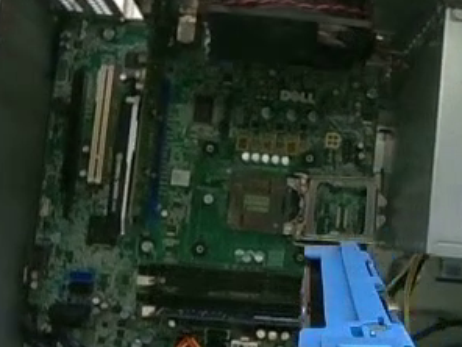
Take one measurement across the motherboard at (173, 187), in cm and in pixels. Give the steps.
Physical span: about 24.8 cm
Edges: (44, 170), (380, 216)
Apparent span = sqrt((380 - 44)^2 + (216 - 170)^2) = 339 px
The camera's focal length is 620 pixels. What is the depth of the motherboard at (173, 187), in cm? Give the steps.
Depth = focal length * physical span / apparent span = 620 * 24.8 / 339 = 45.4 cm
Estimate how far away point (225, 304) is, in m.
0.450
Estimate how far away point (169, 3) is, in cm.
42.0
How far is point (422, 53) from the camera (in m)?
0.386
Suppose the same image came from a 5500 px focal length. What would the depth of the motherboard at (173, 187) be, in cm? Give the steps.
Depth = focal length * physical span / apparent span = 5500 * 24.8 / 339 = 402.4 cm
